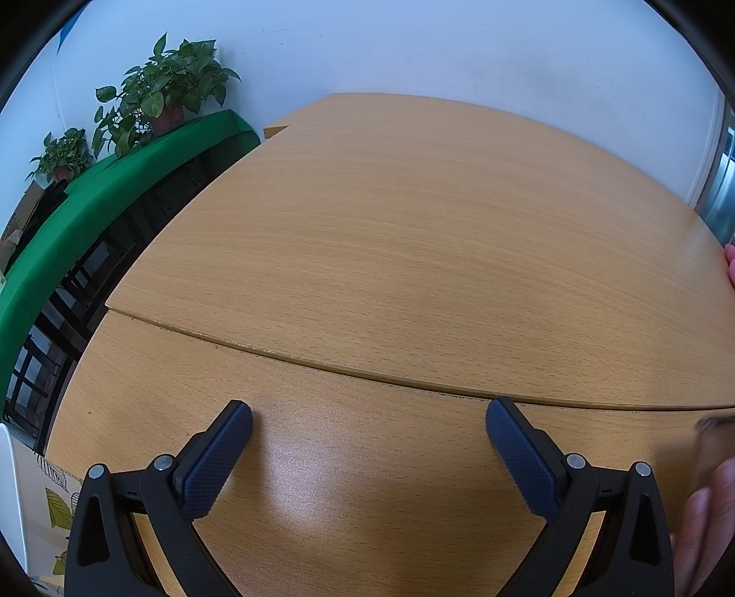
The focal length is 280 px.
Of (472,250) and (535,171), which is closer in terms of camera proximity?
(472,250)

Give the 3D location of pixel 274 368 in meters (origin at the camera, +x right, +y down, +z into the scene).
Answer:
(-0.046, 0.025, 0.133)

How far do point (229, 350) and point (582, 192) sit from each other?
1.362 feet

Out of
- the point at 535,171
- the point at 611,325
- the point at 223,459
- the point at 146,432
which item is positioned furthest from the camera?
the point at 535,171

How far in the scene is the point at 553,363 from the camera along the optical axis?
0.130 metres

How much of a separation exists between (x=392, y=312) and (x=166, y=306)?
0.491 feet

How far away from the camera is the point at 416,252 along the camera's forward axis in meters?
0.179

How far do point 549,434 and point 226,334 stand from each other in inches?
7.01

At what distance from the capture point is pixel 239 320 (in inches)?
5.86

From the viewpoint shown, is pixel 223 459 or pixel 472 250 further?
pixel 472 250

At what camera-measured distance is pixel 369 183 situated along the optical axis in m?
0.236

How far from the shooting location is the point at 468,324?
0.478 ft

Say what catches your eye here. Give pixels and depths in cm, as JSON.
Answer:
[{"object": "light wooden tabletop", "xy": [413, 257], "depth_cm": 17.7}]

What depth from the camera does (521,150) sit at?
1.079 feet

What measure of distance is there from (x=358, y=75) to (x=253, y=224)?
68.6 centimetres

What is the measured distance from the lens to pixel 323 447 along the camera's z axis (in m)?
0.112

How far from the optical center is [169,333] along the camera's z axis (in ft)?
0.473

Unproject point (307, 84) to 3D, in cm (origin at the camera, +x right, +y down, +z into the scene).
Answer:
(-17.5, -66.7, 59.4)
